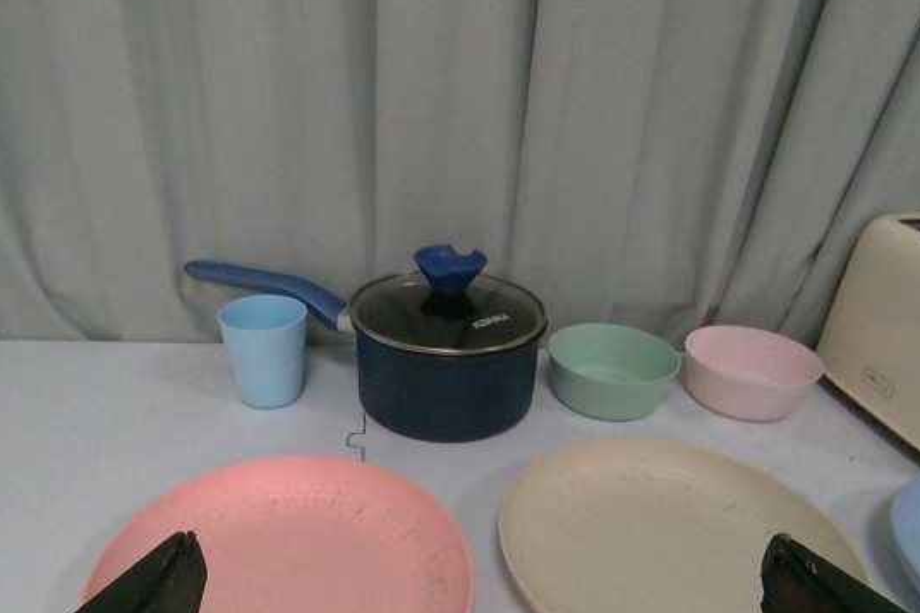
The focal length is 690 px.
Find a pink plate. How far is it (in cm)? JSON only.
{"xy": [335, 606], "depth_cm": 41.4}
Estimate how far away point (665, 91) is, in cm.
56.7
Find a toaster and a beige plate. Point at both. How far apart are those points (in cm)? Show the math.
Toaster: pixel (889, 333), depth: about 58.5 cm
Beige plate: pixel (634, 538), depth: about 46.8 cm
Offset in the image plane: about 30.1 cm
Depth offset = 58.5 - 46.8 = 11.7 cm
Total distance = sqrt(offset in the image plane^2 + depth offset^2) = sqrt(30.1^2 + 11.7^2) = 32.3 cm
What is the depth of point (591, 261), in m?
0.646
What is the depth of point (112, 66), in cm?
53.6
